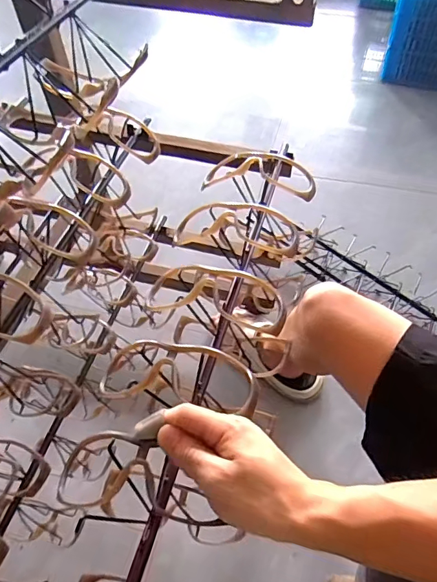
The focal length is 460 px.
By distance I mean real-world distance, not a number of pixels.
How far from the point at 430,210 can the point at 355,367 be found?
864 millimetres

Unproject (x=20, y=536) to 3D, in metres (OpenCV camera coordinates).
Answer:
(-0.273, 0.336, 0.666)

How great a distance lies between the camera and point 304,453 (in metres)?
0.828

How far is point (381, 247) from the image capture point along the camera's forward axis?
41.64 inches

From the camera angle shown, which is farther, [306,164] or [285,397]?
[306,164]

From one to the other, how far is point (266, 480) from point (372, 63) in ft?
7.954

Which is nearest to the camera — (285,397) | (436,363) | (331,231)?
(436,363)

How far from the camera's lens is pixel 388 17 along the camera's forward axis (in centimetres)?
203.7

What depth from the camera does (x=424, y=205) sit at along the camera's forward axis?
1197 millimetres

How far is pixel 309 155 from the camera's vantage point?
130.5cm

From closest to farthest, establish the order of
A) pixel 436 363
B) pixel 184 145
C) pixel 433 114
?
pixel 436 363
pixel 184 145
pixel 433 114

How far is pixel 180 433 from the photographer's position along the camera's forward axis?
0.341 meters

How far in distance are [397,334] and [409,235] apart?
0.717m

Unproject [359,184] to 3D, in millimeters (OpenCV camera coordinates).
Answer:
(394, -299, 1245)

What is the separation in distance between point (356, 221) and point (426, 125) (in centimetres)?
59.2

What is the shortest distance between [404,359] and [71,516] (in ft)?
1.627

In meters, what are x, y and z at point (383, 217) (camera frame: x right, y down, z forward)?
(0.424, -0.190, 1.147)

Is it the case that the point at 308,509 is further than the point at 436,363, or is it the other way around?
the point at 436,363

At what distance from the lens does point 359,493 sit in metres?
0.327

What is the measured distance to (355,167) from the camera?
51.74 inches

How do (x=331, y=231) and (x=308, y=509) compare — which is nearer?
(x=308, y=509)

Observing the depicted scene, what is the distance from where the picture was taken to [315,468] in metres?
0.811

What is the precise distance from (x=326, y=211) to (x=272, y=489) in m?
0.894
